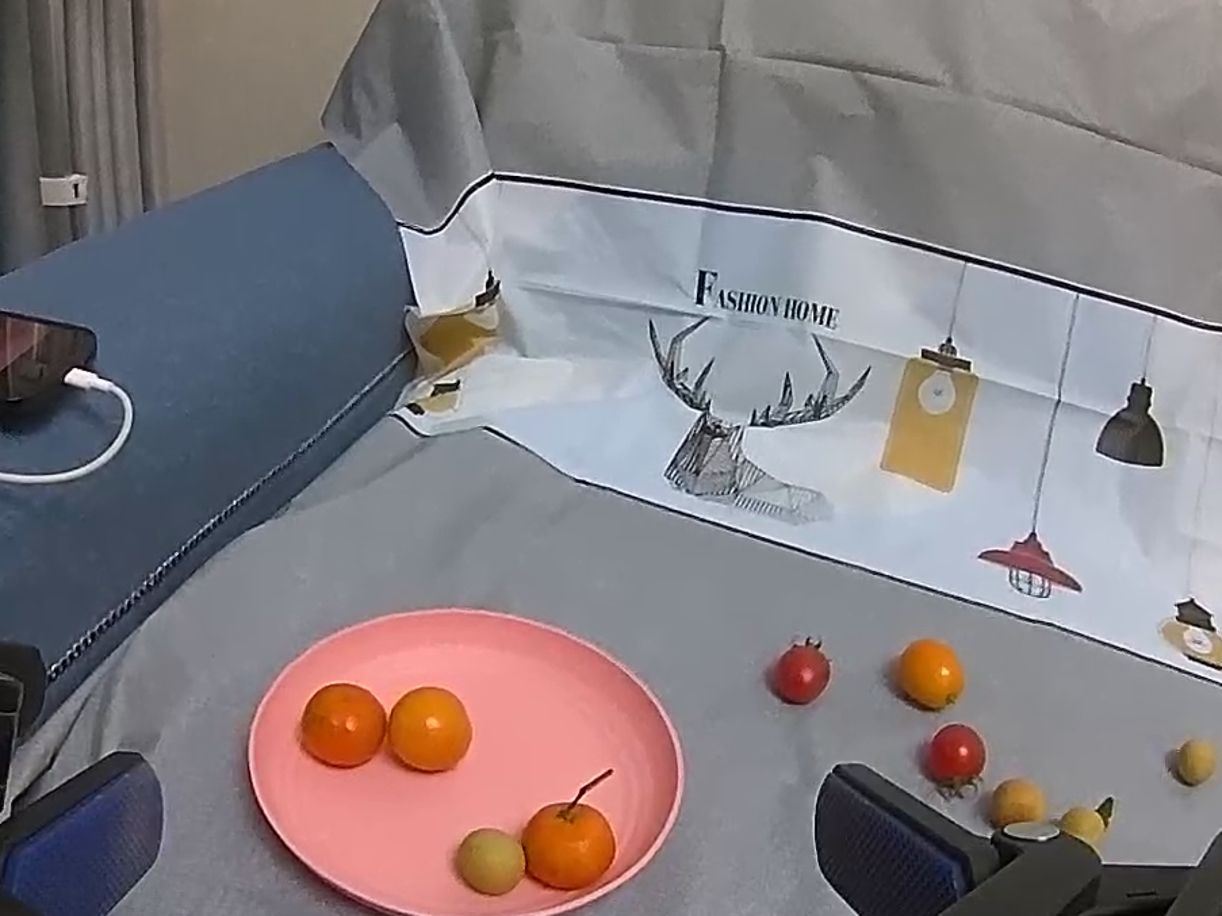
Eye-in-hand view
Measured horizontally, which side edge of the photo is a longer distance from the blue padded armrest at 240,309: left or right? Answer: right
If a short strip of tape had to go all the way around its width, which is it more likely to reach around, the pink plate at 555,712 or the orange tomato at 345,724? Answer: the orange tomato
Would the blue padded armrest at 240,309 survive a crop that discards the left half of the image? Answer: no
